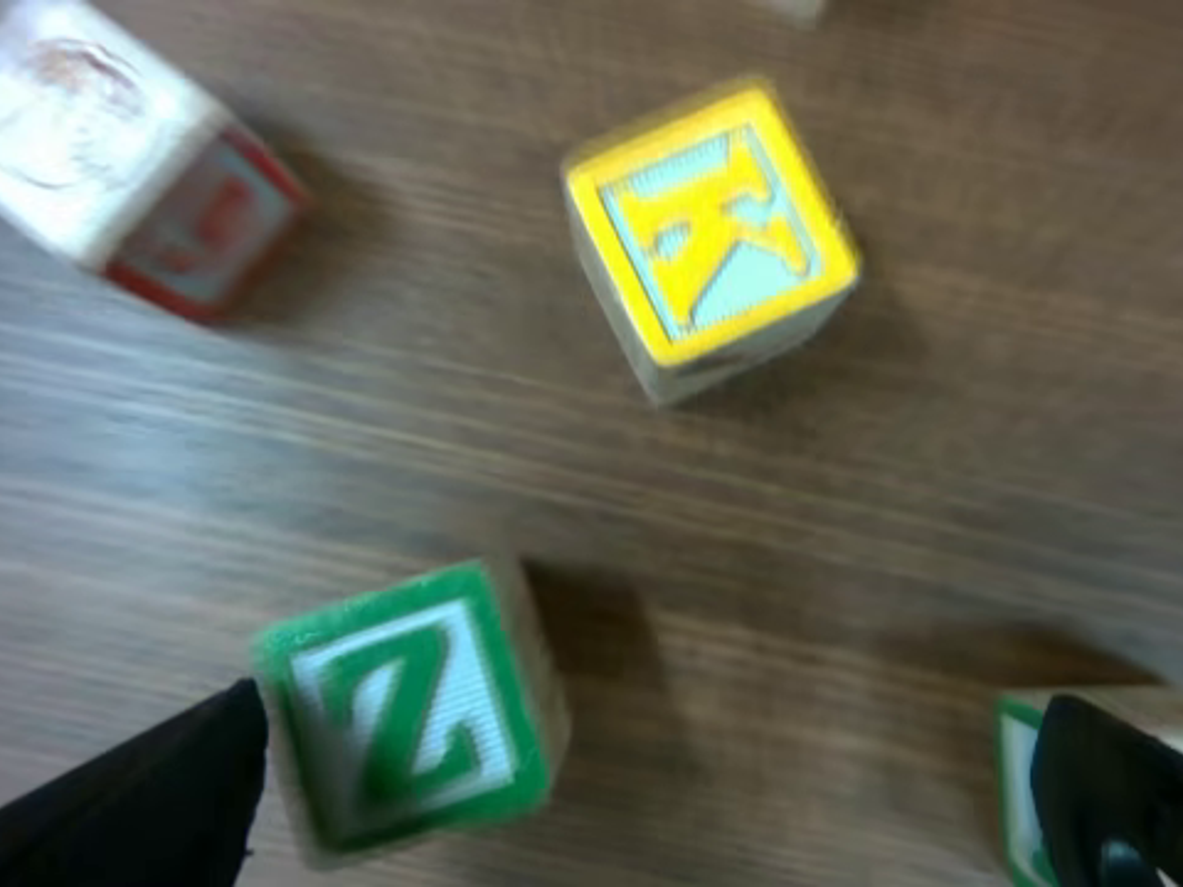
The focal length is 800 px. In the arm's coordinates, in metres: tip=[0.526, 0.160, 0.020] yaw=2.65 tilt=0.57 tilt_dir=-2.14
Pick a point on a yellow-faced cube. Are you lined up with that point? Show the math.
Yellow-faced cube: pixel (715, 247)
Going straight down, the gripper lands at: (639, 687)
Offset right in the picture ≈ 0.008 m
Offset up in the picture ≈ 0.061 m
Picture right, in the arm's axes = (cos(yaw), sin(yaw)) = (cos(2.65), sin(2.65)) = (-0.882, 0.472)
Picture up, in the arm's axes = (-sin(yaw), cos(yaw)) = (-0.472, -0.882)
Move = offset right × picture right + offset up × picture up = 0.008 × (-0.882, 0.472) + 0.061 × (-0.472, -0.882) = (-0.036, -0.050) m
Target = tip + move = (0.526, 0.160) + (-0.036, -0.050) = (0.490, 0.110) m
Length of the move = √((-0.036)² + (-0.050)²) = 0.062 m
Lined up (within 0.02 m)? 0.062 ≥ 0.02, so no
